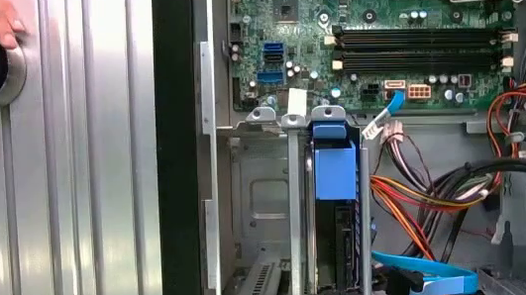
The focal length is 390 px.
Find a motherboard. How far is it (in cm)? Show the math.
Pixel: (353, 13)
Endpoints: (230, 17), (514, 17)
Span in pixels = 514 - 230 = 284 px
True span: about 24.3 cm
Depth = focal length * true span / span in pixels = 390 * 24.3 / 284 = 33.4 cm
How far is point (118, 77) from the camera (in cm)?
35.3
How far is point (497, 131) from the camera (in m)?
0.341
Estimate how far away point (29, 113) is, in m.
0.353
